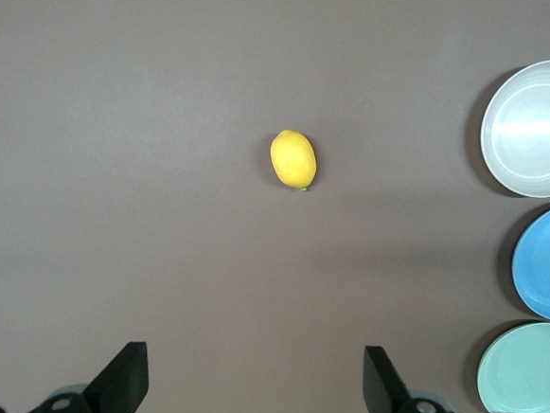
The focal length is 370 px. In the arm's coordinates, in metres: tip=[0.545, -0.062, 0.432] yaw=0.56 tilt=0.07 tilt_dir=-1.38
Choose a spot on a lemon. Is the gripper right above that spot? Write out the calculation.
Lemon: pixel (292, 153)
Where the gripper would land: (279, 223)
Offset right in the image ≈ 0.021 m
Offset up in the image ≈ 0.107 m
Image right, in the arm's axes = (cos(yaw), sin(yaw)) = (cos(0.56), sin(0.56)) = (0.847, 0.531)
Image up, in the arm's axes = (-sin(yaw), cos(yaw)) = (-0.531, 0.847)
Move = offset right * image right + offset up * image up = 0.021 * (0.847, 0.531) + 0.107 * (-0.531, 0.847) = (-0.039, 0.102) m
Target = tip + move = (0.545, -0.062) + (-0.039, 0.102) = (0.506, 0.040) m
Distance to move = sqrt((-0.039)^2 + 0.102^2) = 0.109 m
Lined up (within 0.02 m)? 0.109 >= 0.02, so no
